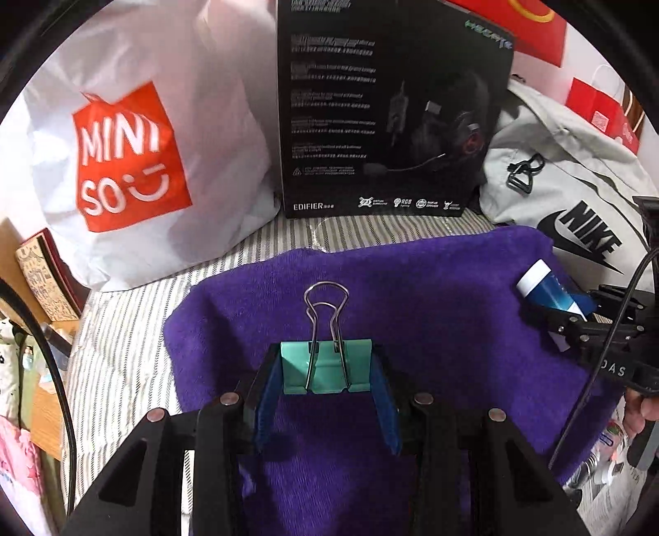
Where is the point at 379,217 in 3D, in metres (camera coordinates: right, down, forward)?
(0.057, -0.072, 0.257)

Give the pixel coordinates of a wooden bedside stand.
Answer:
(48, 423)

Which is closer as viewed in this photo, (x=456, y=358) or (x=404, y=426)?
(x=404, y=426)

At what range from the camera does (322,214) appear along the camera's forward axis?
0.817 feet

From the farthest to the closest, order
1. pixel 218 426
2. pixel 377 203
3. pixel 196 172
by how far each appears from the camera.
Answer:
pixel 377 203
pixel 196 172
pixel 218 426

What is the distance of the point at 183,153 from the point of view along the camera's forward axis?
105 mm

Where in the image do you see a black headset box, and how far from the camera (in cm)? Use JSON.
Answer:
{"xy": [391, 107], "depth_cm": 16.4}

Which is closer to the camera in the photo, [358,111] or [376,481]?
[376,481]

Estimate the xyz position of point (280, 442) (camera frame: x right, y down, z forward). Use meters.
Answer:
(-0.026, 0.090, 0.124)

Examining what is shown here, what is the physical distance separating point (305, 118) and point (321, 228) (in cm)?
10.8

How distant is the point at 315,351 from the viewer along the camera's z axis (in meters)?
0.109

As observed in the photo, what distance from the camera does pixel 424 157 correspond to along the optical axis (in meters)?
0.205

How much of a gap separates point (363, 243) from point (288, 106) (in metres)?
0.139

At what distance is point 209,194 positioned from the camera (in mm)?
148

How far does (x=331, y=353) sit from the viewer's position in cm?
10.9

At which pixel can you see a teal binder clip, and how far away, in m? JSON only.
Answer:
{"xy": [325, 364], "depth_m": 0.110}

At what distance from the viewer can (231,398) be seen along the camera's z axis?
0.073 m

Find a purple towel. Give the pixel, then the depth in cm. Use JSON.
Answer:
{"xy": [412, 297], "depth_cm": 18.7}

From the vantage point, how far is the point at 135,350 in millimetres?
157

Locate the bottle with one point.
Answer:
(550, 290)

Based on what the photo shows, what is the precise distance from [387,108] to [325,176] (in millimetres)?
84

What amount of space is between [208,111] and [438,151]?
20.0cm

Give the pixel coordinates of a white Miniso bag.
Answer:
[123, 156]
